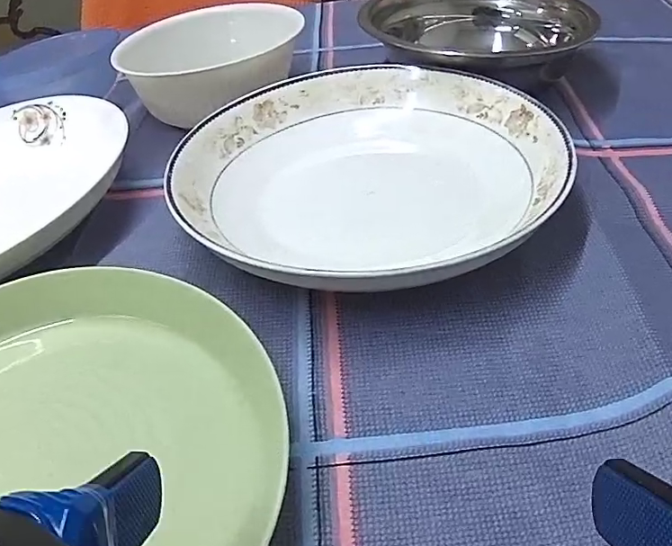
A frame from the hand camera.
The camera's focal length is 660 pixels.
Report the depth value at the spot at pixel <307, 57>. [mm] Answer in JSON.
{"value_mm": 452}

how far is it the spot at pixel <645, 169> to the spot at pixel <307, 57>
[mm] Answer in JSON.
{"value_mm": 246}

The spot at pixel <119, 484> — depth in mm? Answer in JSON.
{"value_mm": 114}

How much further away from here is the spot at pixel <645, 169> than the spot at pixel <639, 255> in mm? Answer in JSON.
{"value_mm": 50}

